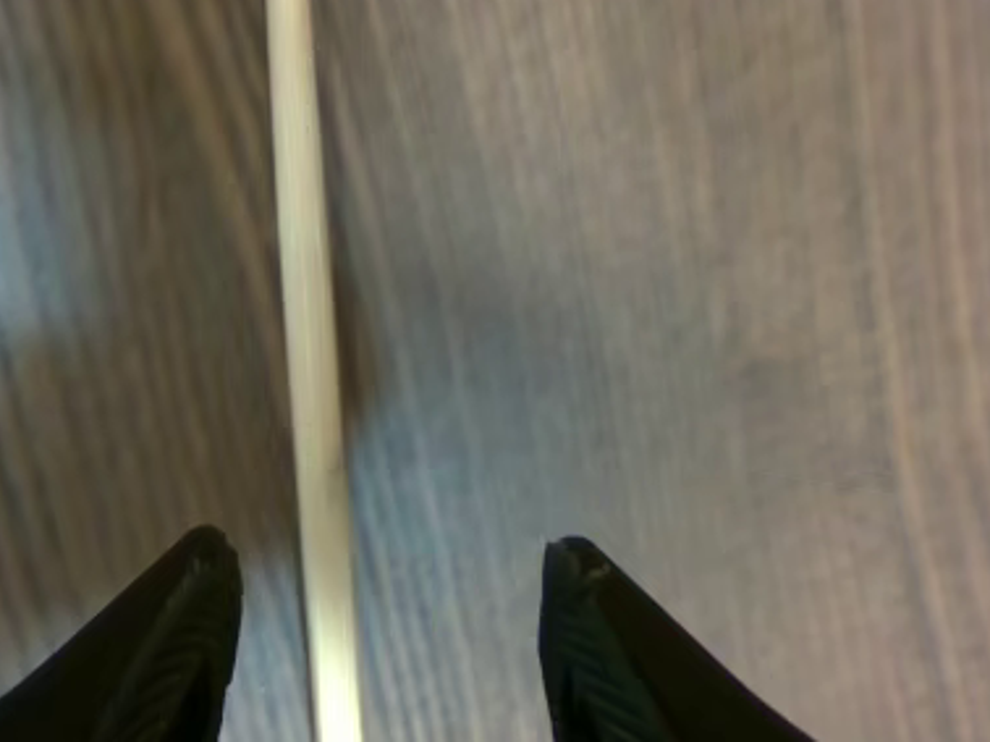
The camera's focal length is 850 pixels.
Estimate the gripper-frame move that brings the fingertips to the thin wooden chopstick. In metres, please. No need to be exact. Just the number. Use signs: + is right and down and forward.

[-0.01, -0.03, 0.05]

